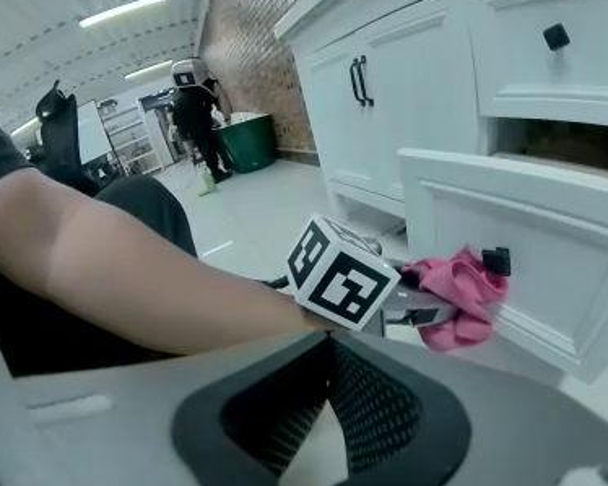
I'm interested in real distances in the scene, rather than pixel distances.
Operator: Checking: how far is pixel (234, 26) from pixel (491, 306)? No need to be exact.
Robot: 351 centimeters
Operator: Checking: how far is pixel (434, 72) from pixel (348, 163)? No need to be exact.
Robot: 43 centimeters
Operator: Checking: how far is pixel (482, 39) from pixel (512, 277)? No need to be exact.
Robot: 36 centimeters
